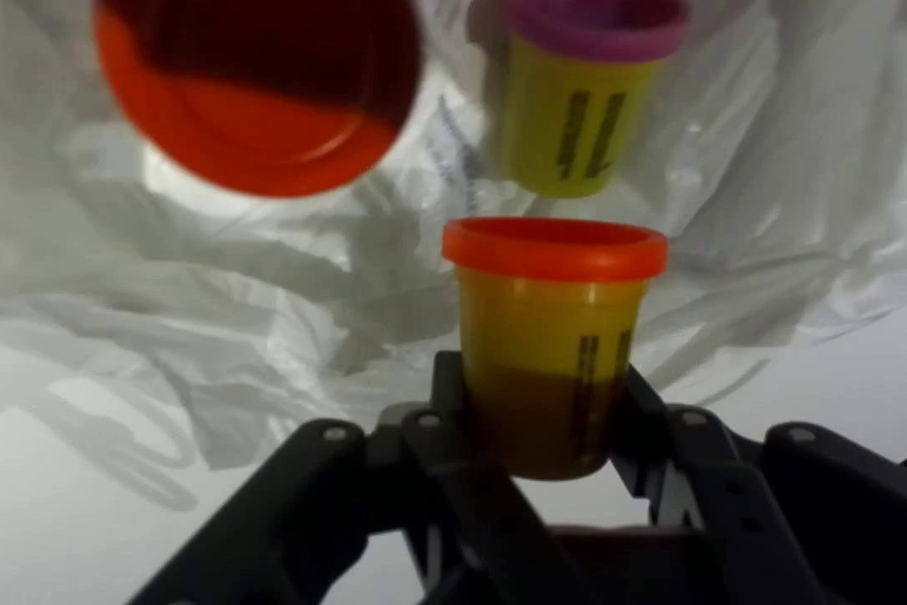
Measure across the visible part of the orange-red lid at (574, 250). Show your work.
Real size ≈ 4.5 cm
Endpoints: (443, 243), (667, 256)
Size in pixels = √((667 - 443)² + (256 - 243)²) = 224 px
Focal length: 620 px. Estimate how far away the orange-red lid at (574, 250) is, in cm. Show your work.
Distance = focal length × real size / size in pixels = 620 × 4.5 / 224 = 12.5 cm
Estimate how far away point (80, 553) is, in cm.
31.8
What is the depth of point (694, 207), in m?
0.219
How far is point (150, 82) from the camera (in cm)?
7.8
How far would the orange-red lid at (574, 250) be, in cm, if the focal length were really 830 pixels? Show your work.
Distance = focal length × real size / size in pixels = 830 × 4.5 / 224 = 16.7 cm
